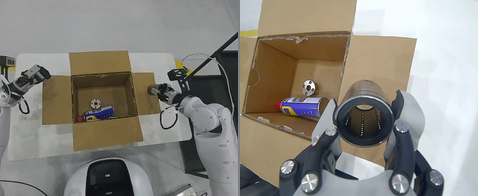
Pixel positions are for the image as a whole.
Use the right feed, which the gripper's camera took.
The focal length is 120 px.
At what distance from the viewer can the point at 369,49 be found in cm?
22.0

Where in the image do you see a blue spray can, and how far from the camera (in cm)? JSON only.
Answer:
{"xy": [302, 107], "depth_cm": 37.0}

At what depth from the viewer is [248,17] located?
5.717 ft

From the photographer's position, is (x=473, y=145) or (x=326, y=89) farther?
(x=326, y=89)

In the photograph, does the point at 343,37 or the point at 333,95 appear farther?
the point at 333,95

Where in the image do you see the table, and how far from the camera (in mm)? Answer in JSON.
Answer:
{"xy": [455, 47], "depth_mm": 315}

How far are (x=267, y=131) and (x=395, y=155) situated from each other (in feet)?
1.073

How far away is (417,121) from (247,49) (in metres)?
0.472

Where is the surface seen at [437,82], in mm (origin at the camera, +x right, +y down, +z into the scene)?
(216, -42, 323)

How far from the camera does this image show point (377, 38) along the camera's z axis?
0.710ft

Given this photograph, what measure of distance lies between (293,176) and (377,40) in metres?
0.222

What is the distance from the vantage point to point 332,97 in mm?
416

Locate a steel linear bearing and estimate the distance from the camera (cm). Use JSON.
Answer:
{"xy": [365, 120], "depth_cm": 12.8}

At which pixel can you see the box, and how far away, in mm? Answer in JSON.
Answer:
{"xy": [276, 56], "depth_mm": 399}

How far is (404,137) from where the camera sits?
74 mm

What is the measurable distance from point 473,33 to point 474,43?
0.093 ft

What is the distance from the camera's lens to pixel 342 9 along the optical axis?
24.3 centimetres

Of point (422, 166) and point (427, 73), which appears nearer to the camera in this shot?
point (422, 166)

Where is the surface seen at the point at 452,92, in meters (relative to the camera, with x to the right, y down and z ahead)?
(0.249, -0.013, 0.309)

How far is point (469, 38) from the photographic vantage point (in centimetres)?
30.5

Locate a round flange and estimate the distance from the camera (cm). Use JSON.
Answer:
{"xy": [309, 87], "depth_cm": 43.3}

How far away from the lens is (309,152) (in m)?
0.073
